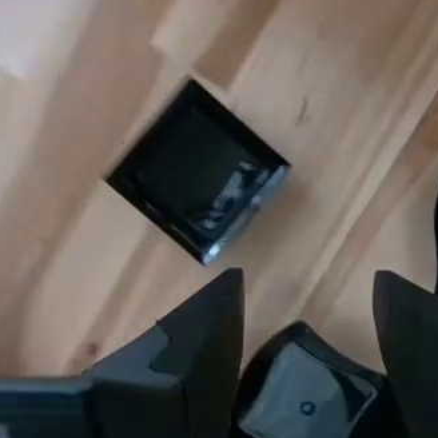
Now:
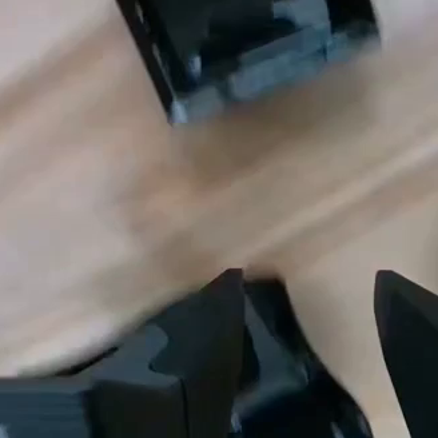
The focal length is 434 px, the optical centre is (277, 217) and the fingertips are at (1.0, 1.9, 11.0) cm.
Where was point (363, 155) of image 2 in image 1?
[326, 225]
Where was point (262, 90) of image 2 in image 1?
[245, 219]
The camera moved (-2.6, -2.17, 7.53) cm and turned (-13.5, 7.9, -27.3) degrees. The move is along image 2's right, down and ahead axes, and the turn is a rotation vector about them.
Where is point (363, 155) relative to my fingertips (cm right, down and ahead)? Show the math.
Same point in image 1: (326, 225)
Lens distortion: small
Without the rotation = (326, 225) rotated by (13.5, -7.9, 27.3) degrees = (283, 133)
Parallax in x = 283 - 363 = -80 px
Pixels from centre = 283 - 277 = 6 px
Depth = (focal length · move right - pixels from centre · move ahead) / parallax = (434 · (-2.6) - 6 · 7.53) / (-80) = (-1128.4 - 45.18) / (-80) = -1173.58 / (-80) = 14.7 cm
Right of the camera = (x - centre x) · depth / focal length = (363 - 277) · 14.7 / 434 = 2.9 cm
Down from the camera = (y - centre y) · depth / focal length = (155 - 217) · 14.7 / 434 = -2.1 cm
From the fingertips = (right, down, depth) - fingertips = (2.9, -2.1, 14.7) - (1.0, 1.9, 11.0) = (1.9, -4.0, 3.7) cm
Between the fingers? no
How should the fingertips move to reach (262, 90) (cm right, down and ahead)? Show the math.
Same point in image 1: (245, 219)
Lens distortion: small
Without the rotation = (245, 219) rotated by (13.5, -7.9, 27.3) degrees = (212, 87)
Parallax in x = 212 - 262 = -50 px
Pixels from centre = 212 - 277 = -65 px
Depth = (focal length · move right - pixels from centre · move ahead) / parallax = (434 · (-2.6) - (-65) · 7.53) / (-50) = (-1128.4 - (-489.45)) / (-50) = -638.95 / (-50) = 12.8 cm
Right of the camera = (x - centre x) · depth / focal length = (262 - 277) · 12.8 / 434 = -0.4 cm
Down from the camera = (y - centre y) · depth / focal length = (90 - 217) · 12.8 / 434 = -3.7 cm
From the fingertips = (right, down, depth) - fingertips = (-0.4, -3.7, 12.8) - (1.0, 1.9, 11.0) = (-1.4, -5.6, 1.8) cm
Between the fingers? no
